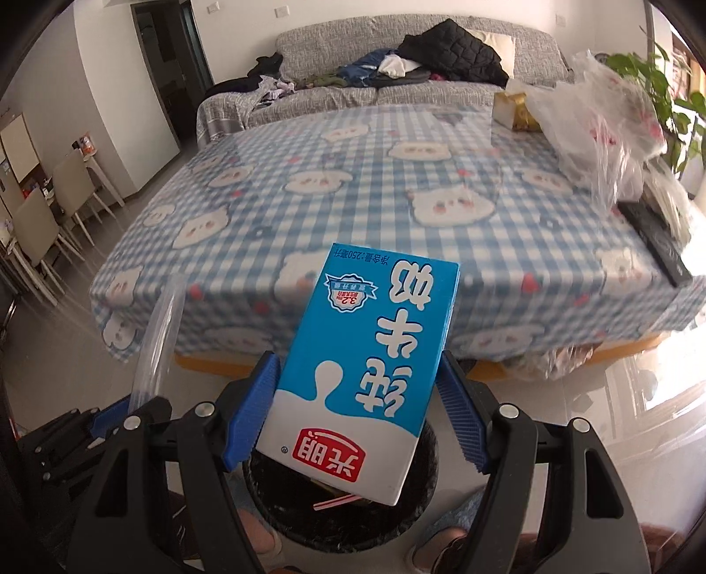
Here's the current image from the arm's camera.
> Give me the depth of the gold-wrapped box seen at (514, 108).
39.5 centimeters
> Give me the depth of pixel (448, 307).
11.1 centimeters
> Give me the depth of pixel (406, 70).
102.9 centimeters
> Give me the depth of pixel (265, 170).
42.3 centimeters
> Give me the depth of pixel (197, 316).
29.7 centimeters
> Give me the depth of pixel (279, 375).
11.6 centimeters
